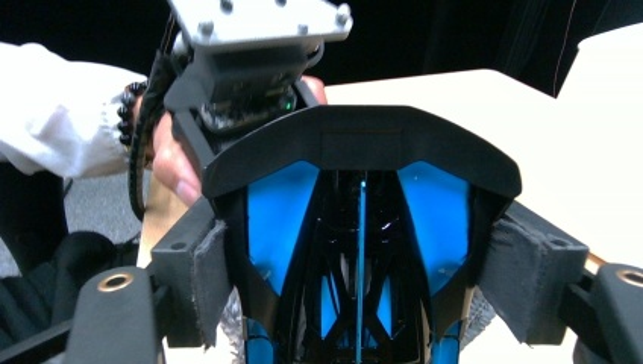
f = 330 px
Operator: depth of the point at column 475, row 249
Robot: Maybe 7.8 centimetres.
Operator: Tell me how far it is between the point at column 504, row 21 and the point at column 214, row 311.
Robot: approx 175.4 centimetres
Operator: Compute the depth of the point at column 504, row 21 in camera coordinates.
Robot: Roughly 143.6 centimetres.
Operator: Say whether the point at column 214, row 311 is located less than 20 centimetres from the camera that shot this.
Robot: Yep
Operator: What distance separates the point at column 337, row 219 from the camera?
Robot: The point at column 337, row 219 sits about 7.7 centimetres away.
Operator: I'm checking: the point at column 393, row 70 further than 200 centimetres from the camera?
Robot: Nope
